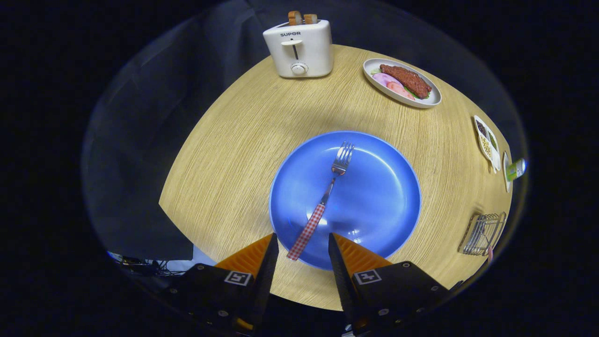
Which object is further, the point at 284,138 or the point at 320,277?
the point at 284,138

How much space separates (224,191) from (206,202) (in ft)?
0.171

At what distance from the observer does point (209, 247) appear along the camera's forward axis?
0.218m

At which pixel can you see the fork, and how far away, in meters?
(325, 198), 0.197 meters

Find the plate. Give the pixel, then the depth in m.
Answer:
(383,210), 0.193 m

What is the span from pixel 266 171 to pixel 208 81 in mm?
675

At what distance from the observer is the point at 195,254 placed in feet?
2.802

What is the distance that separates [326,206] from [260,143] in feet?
0.539

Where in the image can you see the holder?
[483,233]

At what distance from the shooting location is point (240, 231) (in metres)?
0.219

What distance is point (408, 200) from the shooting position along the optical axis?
181mm

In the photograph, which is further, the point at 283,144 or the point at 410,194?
the point at 283,144

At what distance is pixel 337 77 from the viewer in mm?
288

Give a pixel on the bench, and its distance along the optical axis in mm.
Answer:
(225, 164), 258 mm

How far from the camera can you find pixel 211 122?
0.300m

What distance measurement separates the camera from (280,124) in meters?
0.266

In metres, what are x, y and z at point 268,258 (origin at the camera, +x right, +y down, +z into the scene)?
(-0.027, 0.074, 0.101)

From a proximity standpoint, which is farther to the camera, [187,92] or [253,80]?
[187,92]

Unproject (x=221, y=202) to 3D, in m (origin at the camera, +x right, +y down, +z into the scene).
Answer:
(-0.143, 0.057, 0.238)

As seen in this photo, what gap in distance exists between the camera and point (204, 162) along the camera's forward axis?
268 millimetres

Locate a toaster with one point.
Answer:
(300, 48)

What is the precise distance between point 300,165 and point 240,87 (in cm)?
32.2
